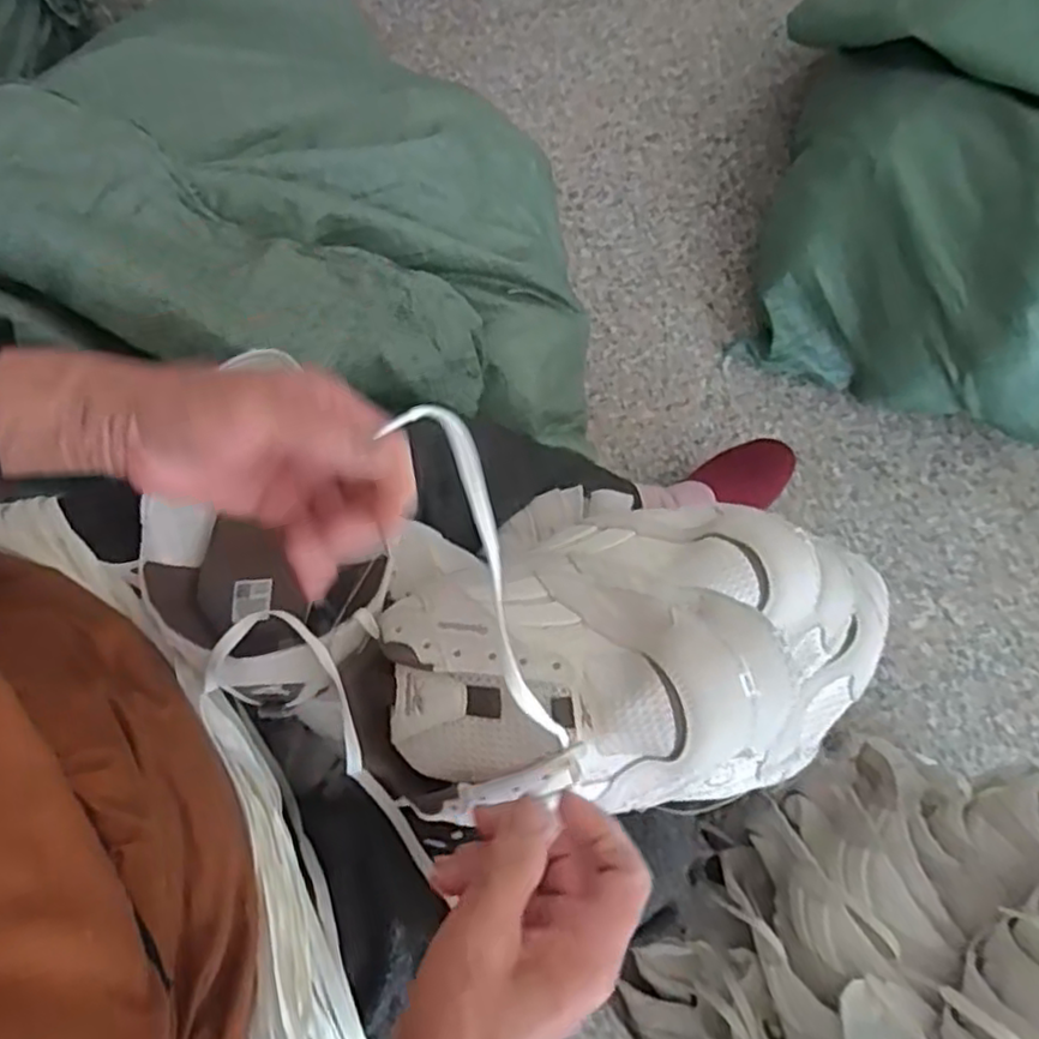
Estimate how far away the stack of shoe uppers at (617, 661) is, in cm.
40.6
